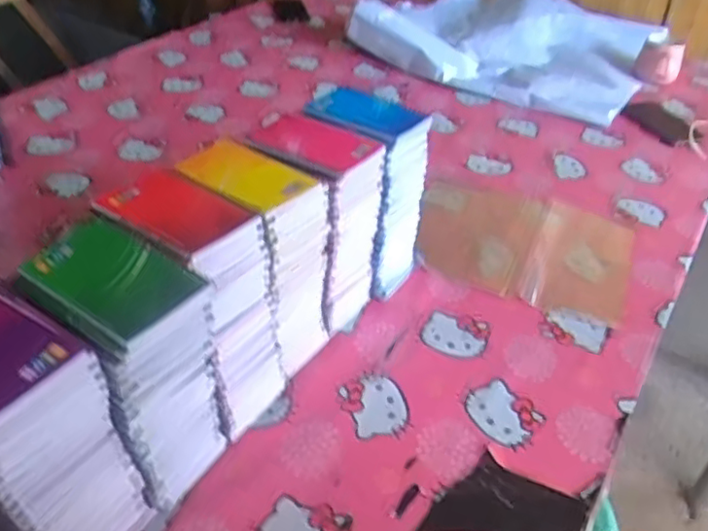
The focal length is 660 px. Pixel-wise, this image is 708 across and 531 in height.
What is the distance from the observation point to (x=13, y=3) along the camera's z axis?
2.41 meters

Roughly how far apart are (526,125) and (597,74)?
21.9cm

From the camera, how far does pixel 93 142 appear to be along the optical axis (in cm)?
116.3

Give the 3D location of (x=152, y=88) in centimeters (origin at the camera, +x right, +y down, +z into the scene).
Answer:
(-41.4, -36.2, 134.7)

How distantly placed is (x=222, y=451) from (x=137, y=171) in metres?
0.61

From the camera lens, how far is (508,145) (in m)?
1.26

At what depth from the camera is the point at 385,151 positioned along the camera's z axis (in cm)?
71.3

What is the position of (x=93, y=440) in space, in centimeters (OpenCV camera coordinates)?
(-19.2, 12.9, 48.5)

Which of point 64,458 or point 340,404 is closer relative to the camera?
point 64,458

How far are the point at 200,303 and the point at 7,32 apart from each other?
8.243 ft

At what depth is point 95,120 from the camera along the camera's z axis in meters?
1.24

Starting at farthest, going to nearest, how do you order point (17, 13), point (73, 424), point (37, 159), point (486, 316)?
point (17, 13) → point (37, 159) → point (486, 316) → point (73, 424)

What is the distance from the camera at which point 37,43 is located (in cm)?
257.4

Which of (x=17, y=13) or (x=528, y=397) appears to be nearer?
(x=528, y=397)

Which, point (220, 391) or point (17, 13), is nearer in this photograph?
point (220, 391)

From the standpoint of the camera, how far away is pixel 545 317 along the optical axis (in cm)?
84.3

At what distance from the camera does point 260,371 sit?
2.187 feet

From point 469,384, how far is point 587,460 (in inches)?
5.85

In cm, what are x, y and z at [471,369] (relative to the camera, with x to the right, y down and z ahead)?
(13.9, 12.3, 77.8)

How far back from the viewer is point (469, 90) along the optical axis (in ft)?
4.75

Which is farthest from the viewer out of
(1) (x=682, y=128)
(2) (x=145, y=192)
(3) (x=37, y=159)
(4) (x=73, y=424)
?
(1) (x=682, y=128)

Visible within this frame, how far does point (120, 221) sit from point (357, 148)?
0.26 metres

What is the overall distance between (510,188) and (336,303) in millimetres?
473
